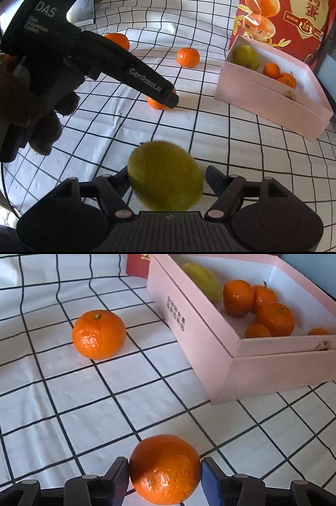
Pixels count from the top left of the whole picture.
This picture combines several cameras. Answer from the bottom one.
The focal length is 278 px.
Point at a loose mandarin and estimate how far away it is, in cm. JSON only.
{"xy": [99, 335], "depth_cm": 21.8}
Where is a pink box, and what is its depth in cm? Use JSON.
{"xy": [290, 361], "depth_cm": 21.7}
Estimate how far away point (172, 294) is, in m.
0.268
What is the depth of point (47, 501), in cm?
8.6
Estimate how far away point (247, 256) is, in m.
0.339
